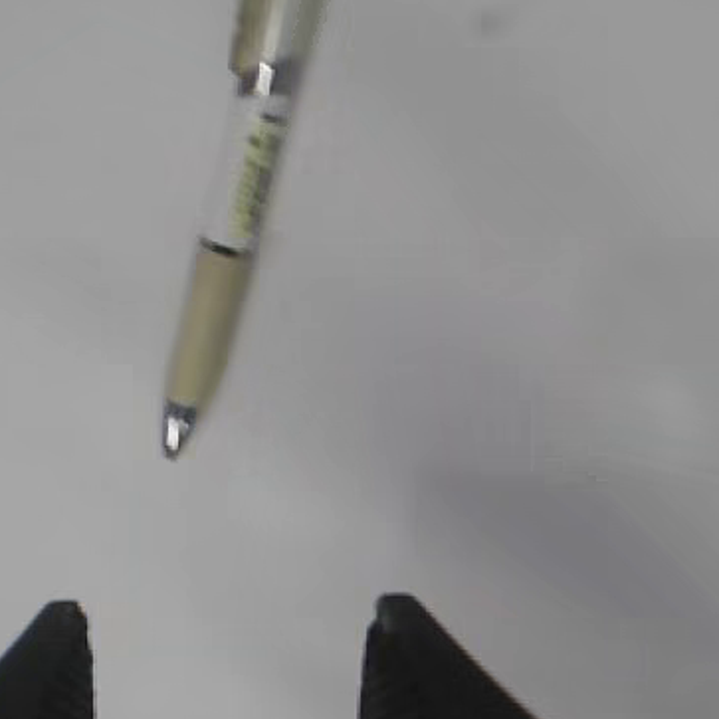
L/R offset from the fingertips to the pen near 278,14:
14 mm to the right
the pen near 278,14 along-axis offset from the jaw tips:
117 mm
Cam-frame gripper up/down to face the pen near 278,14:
Up
